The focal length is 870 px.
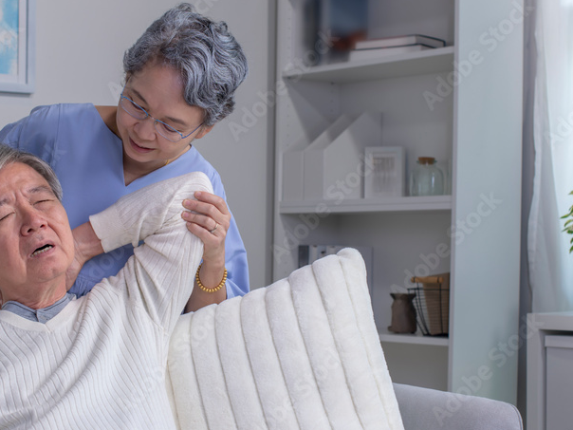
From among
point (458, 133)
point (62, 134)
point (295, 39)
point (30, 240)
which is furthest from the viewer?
point (295, 39)

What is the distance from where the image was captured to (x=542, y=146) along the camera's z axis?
3019 mm

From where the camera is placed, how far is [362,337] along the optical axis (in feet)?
5.48

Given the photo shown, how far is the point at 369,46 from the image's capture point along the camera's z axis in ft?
10.6

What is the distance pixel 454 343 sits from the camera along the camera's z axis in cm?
279

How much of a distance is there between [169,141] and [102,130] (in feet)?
0.73

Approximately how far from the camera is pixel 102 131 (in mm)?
1863

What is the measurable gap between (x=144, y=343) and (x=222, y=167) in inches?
74.2

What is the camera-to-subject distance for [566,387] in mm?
2622

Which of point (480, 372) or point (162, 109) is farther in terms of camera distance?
point (480, 372)

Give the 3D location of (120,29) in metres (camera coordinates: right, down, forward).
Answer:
(-0.61, -0.67, 3.14)

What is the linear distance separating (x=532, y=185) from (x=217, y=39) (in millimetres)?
1696

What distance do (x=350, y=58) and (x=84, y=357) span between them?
6.73ft

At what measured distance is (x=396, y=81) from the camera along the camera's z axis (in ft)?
11.2

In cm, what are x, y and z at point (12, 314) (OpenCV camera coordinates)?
(-49, 18, 153)

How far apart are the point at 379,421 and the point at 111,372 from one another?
1.66ft

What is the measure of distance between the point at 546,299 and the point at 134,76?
182cm

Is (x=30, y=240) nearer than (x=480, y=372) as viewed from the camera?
Yes

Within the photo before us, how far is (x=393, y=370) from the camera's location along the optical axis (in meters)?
3.40

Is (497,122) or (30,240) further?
(497,122)

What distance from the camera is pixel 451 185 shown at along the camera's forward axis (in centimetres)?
308

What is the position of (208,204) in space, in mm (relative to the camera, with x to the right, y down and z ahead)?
(-148, -20, 1632)

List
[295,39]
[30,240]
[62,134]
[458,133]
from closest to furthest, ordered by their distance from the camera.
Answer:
[30,240] < [62,134] < [458,133] < [295,39]
